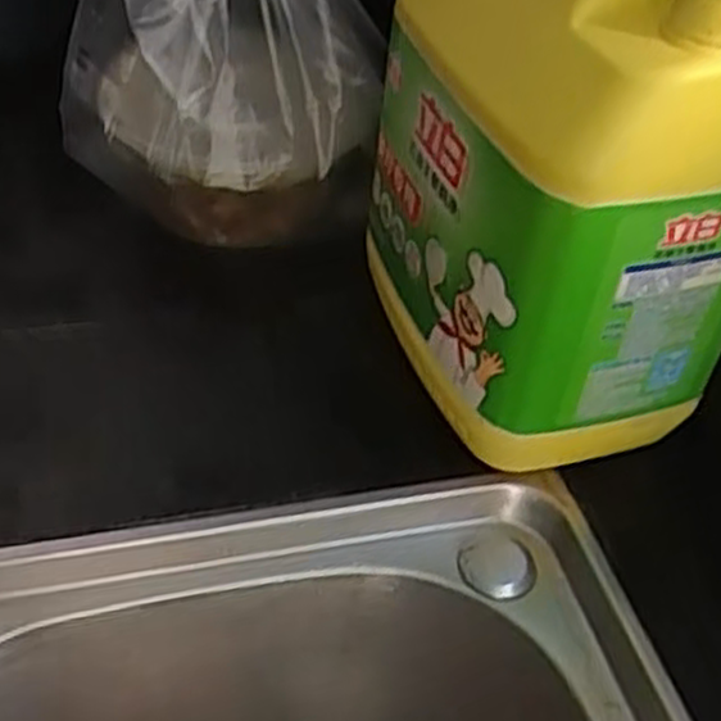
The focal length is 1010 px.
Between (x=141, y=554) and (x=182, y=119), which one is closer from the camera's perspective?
(x=141, y=554)

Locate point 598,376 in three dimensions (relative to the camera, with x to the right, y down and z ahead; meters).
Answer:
(0.109, 0.007, 0.465)

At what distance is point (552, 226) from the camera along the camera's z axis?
414 millimetres

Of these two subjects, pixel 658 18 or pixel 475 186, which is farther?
pixel 475 186

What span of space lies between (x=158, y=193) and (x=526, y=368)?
255mm

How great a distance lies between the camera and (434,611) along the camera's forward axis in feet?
1.65

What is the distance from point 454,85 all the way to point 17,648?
0.32 m

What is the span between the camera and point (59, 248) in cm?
84.2

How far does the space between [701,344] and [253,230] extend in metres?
0.29

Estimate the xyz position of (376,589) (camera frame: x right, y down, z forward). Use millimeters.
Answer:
(8, 112, 502)

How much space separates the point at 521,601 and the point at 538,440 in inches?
3.08

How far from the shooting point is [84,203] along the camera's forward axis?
0.81 metres

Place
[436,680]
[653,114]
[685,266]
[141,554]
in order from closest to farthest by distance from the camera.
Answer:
[653,114]
[685,266]
[141,554]
[436,680]

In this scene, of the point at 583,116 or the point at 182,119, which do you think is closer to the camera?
the point at 583,116

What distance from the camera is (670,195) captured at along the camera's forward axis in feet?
1.32

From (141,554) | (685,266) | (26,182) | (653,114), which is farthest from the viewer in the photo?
(26,182)

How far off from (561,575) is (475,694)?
3.63 inches

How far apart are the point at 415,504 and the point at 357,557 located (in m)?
0.04

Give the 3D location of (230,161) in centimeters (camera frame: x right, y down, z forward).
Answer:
(-7.5, -11.4, 57.1)

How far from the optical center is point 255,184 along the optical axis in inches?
22.71

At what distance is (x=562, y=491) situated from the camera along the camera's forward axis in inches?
20.64

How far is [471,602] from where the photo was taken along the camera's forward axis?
49.3 cm

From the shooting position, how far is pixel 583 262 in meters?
0.42
